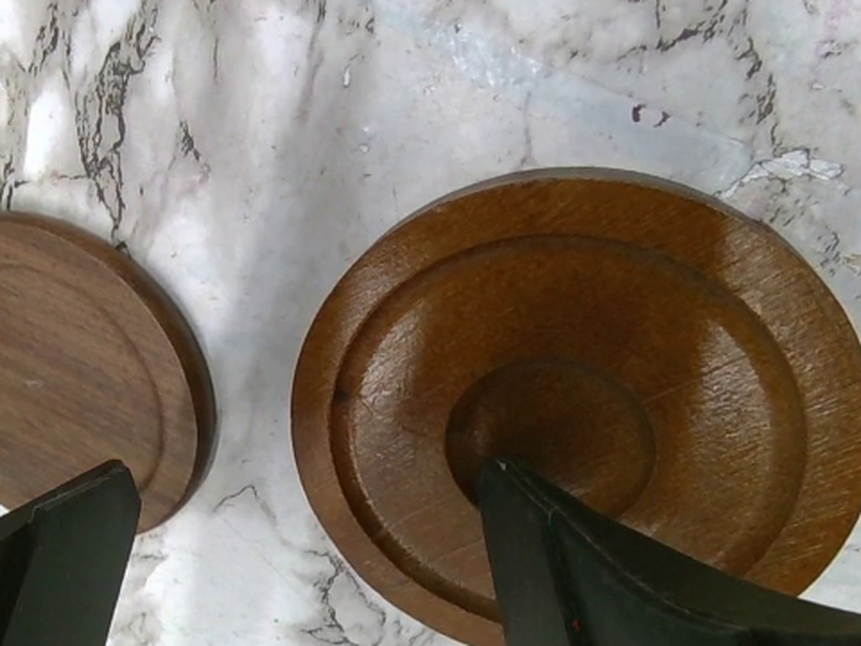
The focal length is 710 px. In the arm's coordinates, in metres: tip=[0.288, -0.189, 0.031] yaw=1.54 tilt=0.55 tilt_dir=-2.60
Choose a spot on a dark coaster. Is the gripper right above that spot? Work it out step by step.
Dark coaster: at (587, 395)
Where the gripper would land: (320, 455)
Error right in the image: about 0.054 m
Error up in the image: about 0.020 m
Image right, in the arm's axes = (cos(yaw), sin(yaw)) = (cos(1.54), sin(1.54)) = (0.031, 1.000)
Image up, in the arm's axes = (-sin(yaw), cos(yaw)) = (-1.000, 0.031)
Move = error right * image right + error up * image up = 0.054 * (0.031, 1.000) + 0.020 * (-1.000, 0.031) = (-0.018, 0.055) m
Target = tip + move = (0.288, -0.189) + (-0.018, 0.055) = (0.270, -0.134) m
Distance to move = sqrt((-0.018)^2 + 0.055^2) = 0.058 m
Lined up (within 0.02 m)? 0.058 >= 0.02, so no
